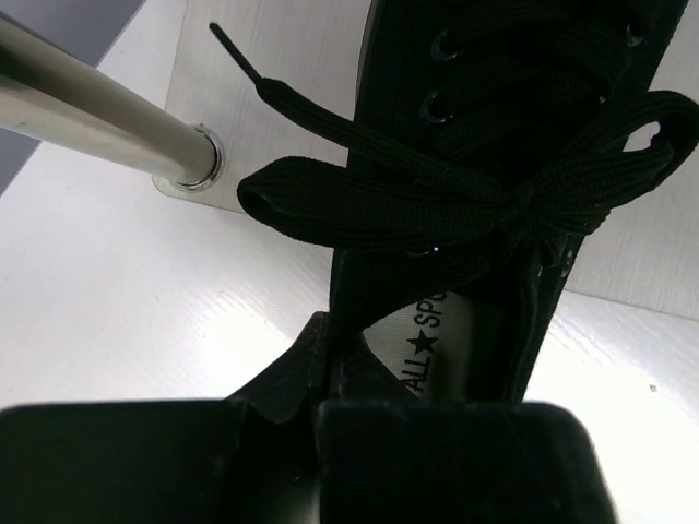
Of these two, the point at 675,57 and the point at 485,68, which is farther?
the point at 675,57

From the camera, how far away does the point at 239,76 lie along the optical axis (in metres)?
0.192

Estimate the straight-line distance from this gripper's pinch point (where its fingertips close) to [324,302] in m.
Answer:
0.111

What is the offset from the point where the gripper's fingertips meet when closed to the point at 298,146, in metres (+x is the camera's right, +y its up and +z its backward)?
(-0.018, 0.070, -0.042)

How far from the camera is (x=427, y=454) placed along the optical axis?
0.031 meters

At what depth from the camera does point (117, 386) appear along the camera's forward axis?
0.277 metres

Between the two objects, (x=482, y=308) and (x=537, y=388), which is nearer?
(x=482, y=308)

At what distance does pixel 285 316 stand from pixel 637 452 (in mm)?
222

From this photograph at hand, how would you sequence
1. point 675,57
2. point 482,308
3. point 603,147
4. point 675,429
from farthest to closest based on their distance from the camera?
point 675,429 > point 675,57 > point 482,308 > point 603,147

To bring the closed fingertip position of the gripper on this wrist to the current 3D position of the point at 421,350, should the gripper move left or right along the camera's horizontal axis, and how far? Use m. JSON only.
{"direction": "right", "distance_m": 0.027}

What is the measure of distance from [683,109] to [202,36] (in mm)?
187

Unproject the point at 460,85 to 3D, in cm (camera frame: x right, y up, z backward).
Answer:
(2.8, 4.8, -11.1)

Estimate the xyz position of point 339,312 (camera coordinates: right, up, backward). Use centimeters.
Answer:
(-0.4, -1.2, -11.4)

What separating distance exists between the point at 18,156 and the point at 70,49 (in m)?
0.078

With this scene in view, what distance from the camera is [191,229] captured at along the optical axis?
0.267 meters

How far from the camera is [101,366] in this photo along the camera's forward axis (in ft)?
0.910

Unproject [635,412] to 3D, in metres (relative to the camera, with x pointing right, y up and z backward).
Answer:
(0.164, -0.084, -0.245)

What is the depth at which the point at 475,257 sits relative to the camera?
0.109 m

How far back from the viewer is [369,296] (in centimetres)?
11.2

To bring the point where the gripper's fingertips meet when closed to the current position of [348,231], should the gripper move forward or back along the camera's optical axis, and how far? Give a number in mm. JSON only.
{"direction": "back", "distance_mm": 50}

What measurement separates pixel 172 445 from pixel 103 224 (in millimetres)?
286

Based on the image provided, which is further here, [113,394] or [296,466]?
[113,394]

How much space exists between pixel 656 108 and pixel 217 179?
0.543 feet

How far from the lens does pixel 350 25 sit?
0.612ft

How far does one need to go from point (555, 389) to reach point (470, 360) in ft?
0.501

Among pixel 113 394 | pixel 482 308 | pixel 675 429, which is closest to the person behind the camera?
pixel 482 308

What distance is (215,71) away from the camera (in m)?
0.193
